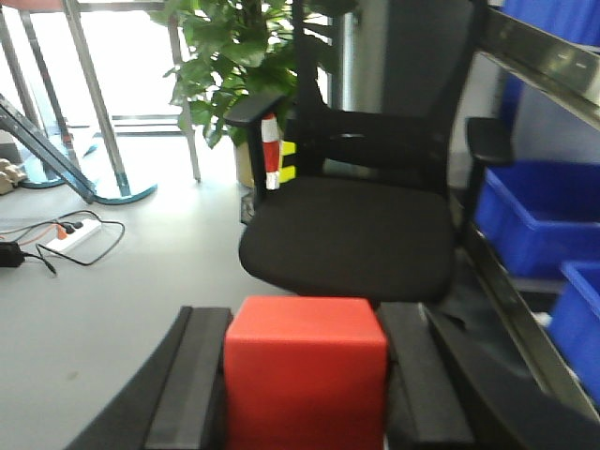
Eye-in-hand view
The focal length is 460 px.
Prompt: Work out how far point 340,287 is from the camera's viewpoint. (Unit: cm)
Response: 96.5 cm

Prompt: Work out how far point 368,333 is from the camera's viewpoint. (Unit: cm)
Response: 9.0 cm

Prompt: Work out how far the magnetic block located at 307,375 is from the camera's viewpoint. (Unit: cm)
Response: 8.7 cm

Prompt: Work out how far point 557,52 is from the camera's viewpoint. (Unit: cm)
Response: 86.6 cm

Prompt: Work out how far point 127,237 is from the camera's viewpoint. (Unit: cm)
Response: 189.6 cm

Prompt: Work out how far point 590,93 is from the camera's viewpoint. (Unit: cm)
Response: 78.2 cm

